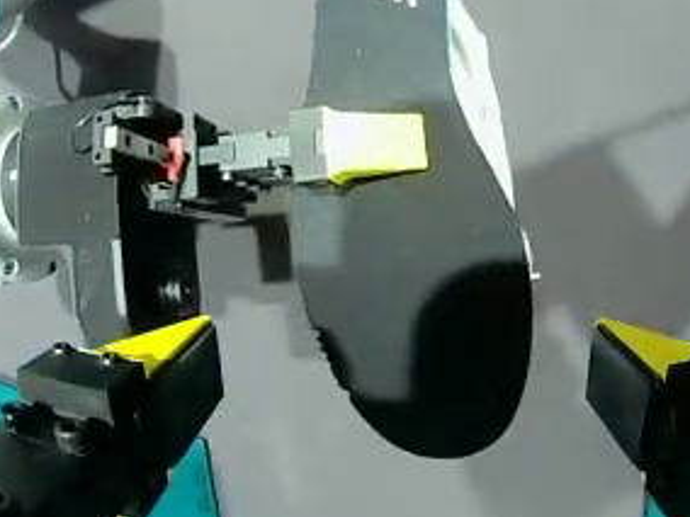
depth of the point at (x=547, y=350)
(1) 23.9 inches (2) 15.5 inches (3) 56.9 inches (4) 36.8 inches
2

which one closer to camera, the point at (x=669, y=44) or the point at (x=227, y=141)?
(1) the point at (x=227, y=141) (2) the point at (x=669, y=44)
1

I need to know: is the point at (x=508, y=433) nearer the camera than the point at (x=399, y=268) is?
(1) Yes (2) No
2

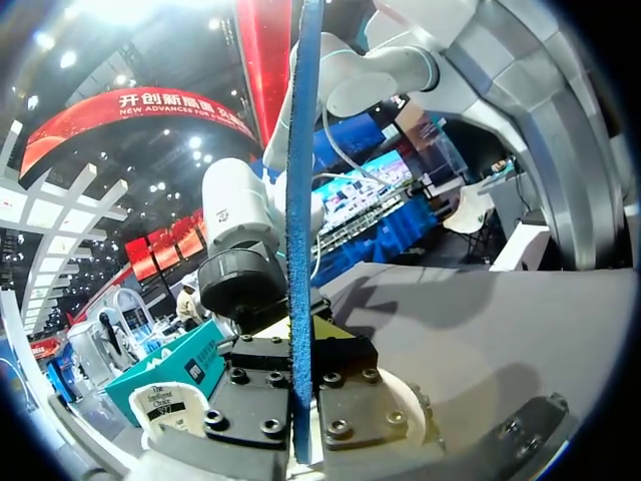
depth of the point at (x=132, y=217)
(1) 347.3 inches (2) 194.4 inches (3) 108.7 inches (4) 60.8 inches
2

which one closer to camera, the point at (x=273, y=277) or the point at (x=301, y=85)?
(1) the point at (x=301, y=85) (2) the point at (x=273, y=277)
1

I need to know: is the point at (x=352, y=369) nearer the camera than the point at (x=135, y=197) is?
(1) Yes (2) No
1

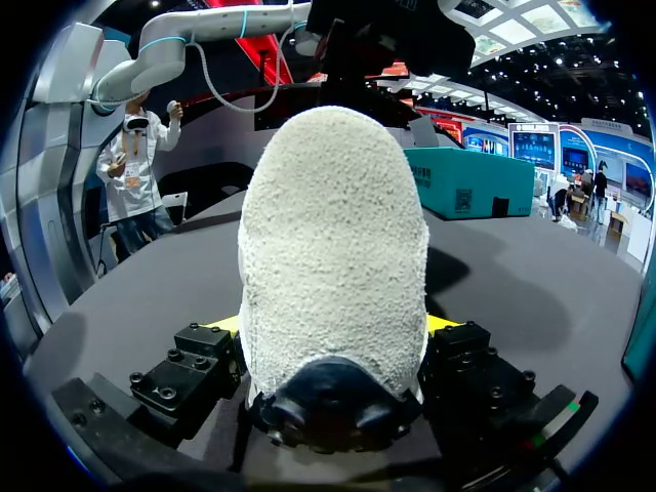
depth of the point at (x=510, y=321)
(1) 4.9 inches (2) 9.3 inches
1

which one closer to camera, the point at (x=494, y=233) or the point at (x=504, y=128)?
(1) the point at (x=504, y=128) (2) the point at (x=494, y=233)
2

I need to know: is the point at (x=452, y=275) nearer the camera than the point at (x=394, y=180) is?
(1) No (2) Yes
1

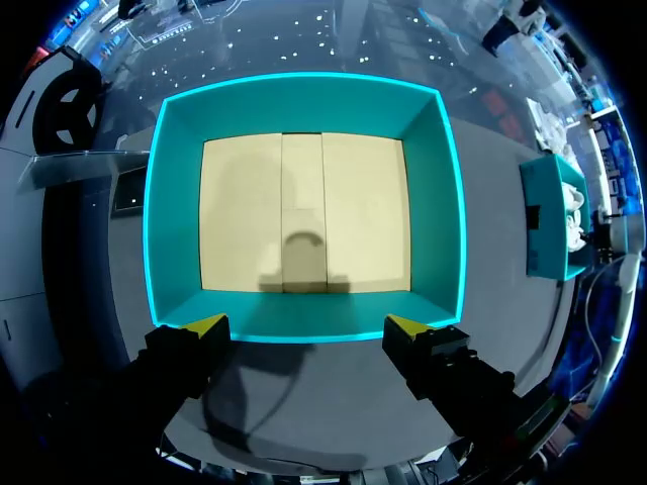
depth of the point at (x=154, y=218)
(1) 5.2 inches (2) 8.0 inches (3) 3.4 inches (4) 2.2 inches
2

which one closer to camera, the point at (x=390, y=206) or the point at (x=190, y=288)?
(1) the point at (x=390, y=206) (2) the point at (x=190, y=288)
2

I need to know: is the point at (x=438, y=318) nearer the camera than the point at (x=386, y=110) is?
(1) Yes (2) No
1

